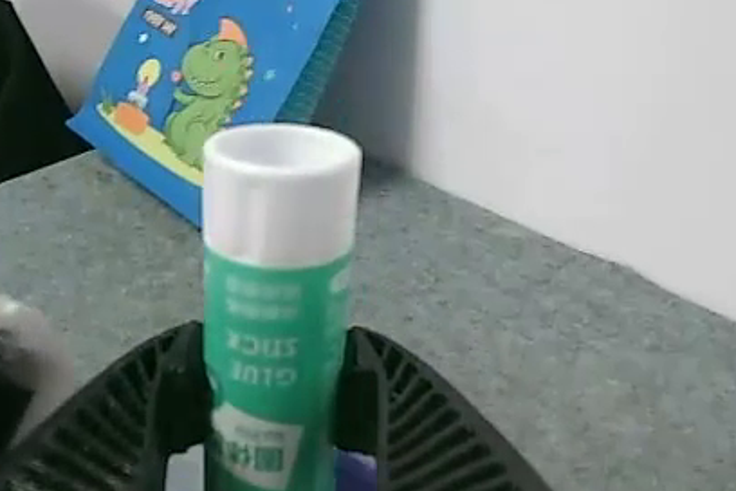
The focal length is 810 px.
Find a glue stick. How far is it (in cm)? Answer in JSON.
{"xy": [278, 221], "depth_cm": 10.5}
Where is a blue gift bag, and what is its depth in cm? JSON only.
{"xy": [235, 31], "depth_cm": 57.2}
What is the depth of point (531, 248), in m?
0.51
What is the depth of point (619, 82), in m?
0.46
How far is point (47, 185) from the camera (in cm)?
59.8
